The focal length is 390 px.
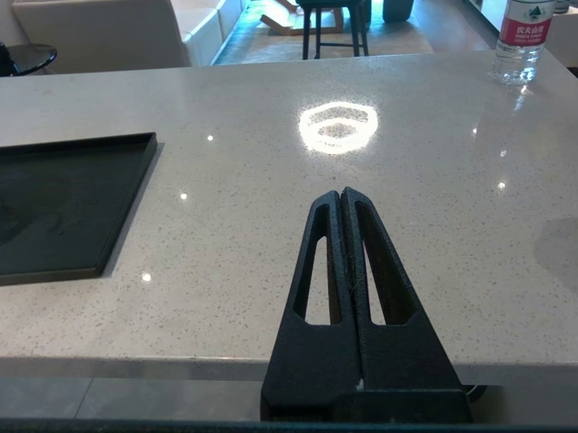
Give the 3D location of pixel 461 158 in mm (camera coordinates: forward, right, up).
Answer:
(457, 206, 70)

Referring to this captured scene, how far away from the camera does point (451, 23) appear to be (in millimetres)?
3149

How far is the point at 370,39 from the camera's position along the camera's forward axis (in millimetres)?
2983

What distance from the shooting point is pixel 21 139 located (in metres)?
0.601

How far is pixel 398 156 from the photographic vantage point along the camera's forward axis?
1.549ft

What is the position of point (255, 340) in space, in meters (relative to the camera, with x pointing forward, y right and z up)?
(0.307, -0.027, -0.098)

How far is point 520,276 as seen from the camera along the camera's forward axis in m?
0.324

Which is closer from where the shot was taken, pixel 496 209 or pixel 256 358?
pixel 256 358

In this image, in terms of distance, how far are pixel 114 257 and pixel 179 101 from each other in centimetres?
34.4

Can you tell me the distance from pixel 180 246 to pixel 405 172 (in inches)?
10.34

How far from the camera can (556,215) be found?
372 mm

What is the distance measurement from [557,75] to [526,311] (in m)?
0.481

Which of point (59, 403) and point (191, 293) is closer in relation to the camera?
point (191, 293)

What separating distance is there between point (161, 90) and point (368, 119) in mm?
372

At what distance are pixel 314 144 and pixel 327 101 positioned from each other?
11.9 cm

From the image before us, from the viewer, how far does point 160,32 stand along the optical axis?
193.1cm

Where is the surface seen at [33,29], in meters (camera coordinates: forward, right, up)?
(1.984, -1.268, 0.931)

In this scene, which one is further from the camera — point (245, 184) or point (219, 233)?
point (245, 184)

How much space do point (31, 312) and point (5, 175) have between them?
26.3 cm

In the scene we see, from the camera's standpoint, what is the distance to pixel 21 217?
1.491ft

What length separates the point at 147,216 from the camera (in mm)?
436

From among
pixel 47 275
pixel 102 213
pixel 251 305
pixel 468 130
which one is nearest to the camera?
pixel 251 305

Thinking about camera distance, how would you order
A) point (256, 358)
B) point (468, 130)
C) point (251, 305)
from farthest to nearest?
point (468, 130) → point (251, 305) → point (256, 358)
